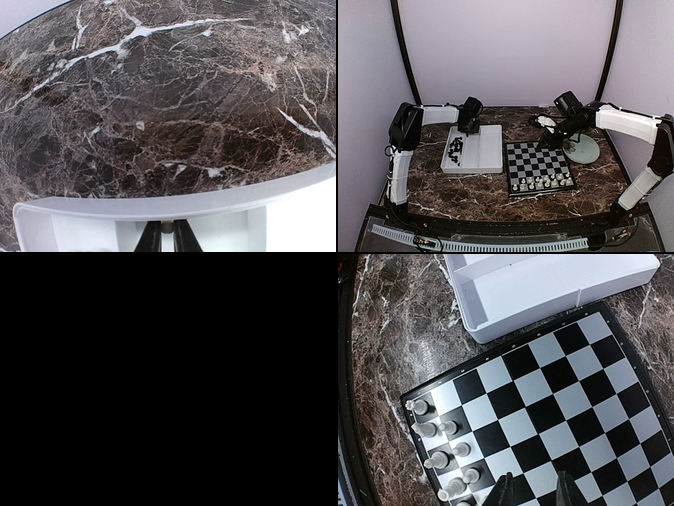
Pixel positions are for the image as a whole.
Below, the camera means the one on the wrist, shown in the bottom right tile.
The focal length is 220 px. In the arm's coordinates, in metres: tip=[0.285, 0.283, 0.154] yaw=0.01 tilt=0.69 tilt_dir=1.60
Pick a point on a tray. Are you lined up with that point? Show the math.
Tray: pixel (547, 272)
Where the gripper would land if lowered straight down: (537, 453)
Error right in the image ~ 0.014 m
Error up in the image ~ 0.232 m
Image right, in the arm's axes = (cos(yaw), sin(yaw)) = (cos(0.01), sin(0.01)) = (1.000, 0.010)
Image up, in the arm's axes = (-sin(yaw), cos(yaw)) = (-0.010, 1.000)
Move = error right * image right + error up * image up = 0.014 * (1.000, 0.010) + 0.232 * (-0.010, 1.000) = (0.012, 0.232) m
Target = tip + move = (0.285, 0.283) + (0.012, 0.232) = (0.297, 0.515) m
Distance to move = sqrt(0.012**2 + 0.232**2) = 0.232 m
Lined up (within 0.02 m)? 0.232 >= 0.02, so no
